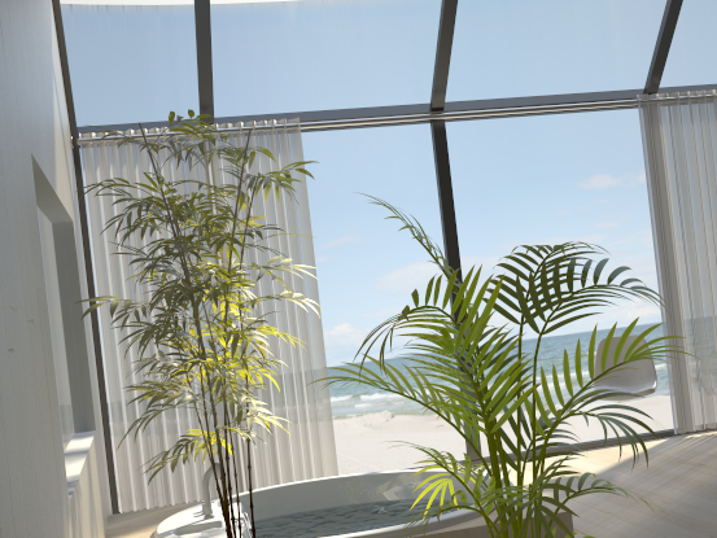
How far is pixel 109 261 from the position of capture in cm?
630

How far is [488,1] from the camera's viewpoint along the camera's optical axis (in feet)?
56.6

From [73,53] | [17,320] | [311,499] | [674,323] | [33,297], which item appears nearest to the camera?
[17,320]

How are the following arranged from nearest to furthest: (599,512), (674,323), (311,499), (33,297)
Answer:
(33,297) → (599,512) → (311,499) → (674,323)

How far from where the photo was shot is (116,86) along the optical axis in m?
16.4

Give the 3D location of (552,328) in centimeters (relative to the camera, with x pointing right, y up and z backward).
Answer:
(50, -15, -293)

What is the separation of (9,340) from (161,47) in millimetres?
14991

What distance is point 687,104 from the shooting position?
6931 mm

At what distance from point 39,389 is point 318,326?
3813 mm

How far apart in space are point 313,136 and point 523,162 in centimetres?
317

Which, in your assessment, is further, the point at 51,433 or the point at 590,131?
the point at 590,131

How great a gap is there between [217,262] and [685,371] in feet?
9.45

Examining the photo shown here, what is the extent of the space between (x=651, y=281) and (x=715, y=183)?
10337 mm

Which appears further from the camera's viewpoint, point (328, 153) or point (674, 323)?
point (328, 153)

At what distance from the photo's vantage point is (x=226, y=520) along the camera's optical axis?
12.7ft

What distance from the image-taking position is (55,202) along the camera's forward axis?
455 centimetres

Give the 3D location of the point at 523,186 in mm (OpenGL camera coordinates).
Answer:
(2483, 1250, -17183)

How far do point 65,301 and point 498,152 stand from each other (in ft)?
42.2

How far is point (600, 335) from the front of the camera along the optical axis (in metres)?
17.1

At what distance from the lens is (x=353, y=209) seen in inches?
673

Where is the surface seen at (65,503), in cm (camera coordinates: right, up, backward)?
(-77, -62, -306)

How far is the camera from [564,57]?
676 inches
